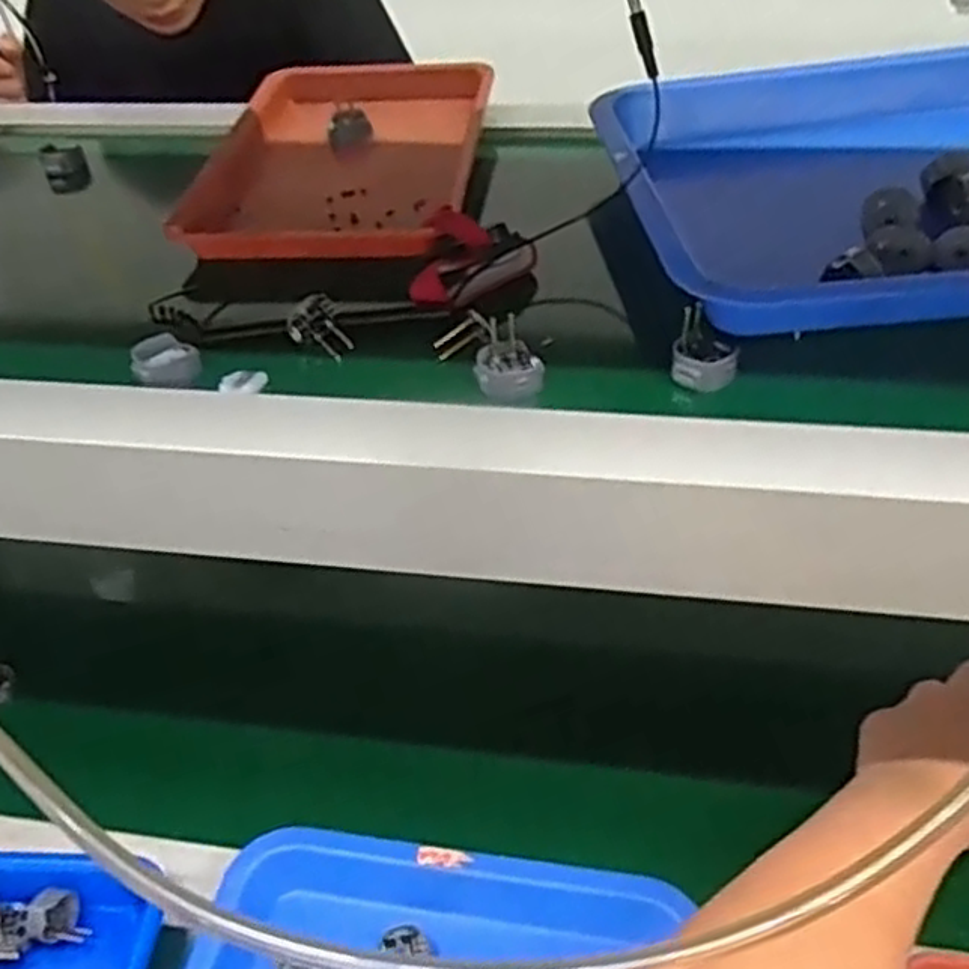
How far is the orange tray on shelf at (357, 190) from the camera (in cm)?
58.6
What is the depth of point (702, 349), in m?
0.383
